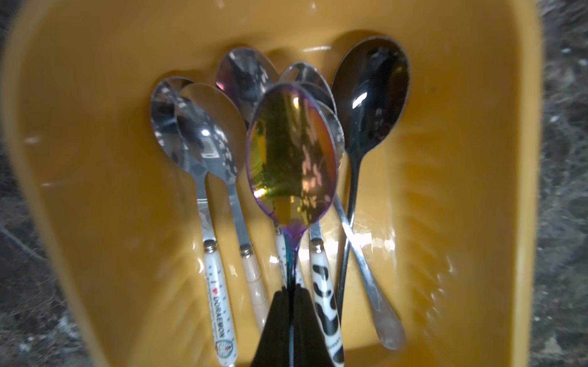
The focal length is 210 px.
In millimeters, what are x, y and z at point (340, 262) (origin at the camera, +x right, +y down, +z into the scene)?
(31, 50, 144)

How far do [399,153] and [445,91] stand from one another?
0.04 metres

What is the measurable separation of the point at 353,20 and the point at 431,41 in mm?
35

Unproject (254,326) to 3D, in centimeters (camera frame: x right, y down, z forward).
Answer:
(-2.9, 9.7, 15.4)

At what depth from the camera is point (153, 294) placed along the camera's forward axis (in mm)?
106

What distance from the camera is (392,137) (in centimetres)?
12.6

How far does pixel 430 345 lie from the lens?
138 mm

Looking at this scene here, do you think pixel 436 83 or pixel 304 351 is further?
pixel 436 83

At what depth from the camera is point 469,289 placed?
97 millimetres

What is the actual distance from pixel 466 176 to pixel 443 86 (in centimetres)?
3.6

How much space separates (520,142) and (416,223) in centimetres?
6.8

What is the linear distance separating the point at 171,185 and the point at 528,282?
6.49 inches

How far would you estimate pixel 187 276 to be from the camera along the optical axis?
5.21 inches

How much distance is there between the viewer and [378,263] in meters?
0.15

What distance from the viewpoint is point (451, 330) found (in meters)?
0.11

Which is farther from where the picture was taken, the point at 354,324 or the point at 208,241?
the point at 354,324

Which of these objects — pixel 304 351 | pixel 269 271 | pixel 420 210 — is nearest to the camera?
pixel 304 351

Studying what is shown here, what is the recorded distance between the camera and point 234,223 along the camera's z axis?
133 mm

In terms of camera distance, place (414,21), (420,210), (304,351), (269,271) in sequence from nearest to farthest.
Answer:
(304,351) < (414,21) < (420,210) < (269,271)

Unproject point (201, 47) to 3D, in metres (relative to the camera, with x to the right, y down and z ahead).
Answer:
(-0.043, -0.060, 0.096)

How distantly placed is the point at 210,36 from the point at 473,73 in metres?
0.10

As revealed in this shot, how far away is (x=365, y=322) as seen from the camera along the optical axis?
6.13 inches

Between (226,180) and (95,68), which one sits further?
(226,180)
